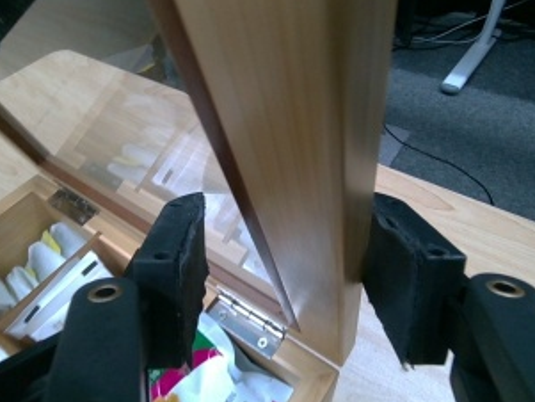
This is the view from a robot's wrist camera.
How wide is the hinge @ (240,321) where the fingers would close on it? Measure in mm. 15 mm
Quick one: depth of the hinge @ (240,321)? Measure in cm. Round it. 18 cm
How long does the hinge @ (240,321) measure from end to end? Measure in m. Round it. 0.04 m
